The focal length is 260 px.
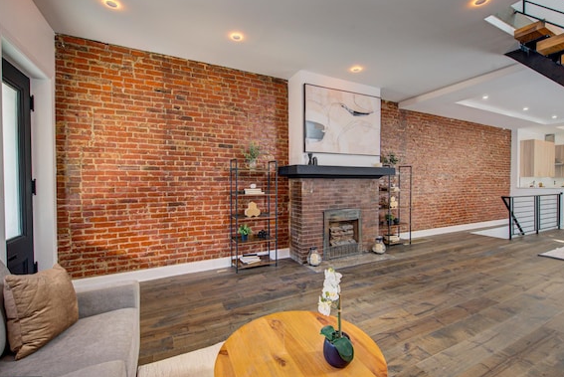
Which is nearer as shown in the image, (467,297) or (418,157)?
(467,297)

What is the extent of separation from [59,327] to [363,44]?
12.3 ft

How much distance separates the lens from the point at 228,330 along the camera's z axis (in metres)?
2.25

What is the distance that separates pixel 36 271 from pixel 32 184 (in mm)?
906

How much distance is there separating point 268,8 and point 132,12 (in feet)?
4.39

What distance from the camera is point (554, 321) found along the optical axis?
2.25 metres

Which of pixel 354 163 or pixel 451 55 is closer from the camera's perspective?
pixel 451 55

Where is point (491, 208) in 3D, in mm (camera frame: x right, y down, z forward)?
(5856, 551, 6960)

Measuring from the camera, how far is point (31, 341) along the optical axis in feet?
4.37

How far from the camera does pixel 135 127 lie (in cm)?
334

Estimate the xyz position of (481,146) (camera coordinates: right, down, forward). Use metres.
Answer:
(5.38, -1.12, 6.70)

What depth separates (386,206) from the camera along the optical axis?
203 inches

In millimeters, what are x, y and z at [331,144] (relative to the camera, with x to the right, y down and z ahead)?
(817, -711, 4144)

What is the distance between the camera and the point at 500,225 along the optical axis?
6970 millimetres

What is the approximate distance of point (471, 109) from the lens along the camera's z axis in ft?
17.6

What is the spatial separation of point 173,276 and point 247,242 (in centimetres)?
107

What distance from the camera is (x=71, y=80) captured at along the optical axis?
10.1ft

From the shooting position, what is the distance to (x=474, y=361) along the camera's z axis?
178 centimetres

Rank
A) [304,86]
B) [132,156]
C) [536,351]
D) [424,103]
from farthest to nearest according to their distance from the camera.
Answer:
1. [424,103]
2. [304,86]
3. [132,156]
4. [536,351]

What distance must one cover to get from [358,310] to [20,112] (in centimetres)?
377

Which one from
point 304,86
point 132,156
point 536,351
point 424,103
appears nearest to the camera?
point 536,351

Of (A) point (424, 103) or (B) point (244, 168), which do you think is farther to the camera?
(A) point (424, 103)

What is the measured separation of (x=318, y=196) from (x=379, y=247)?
4.74 feet
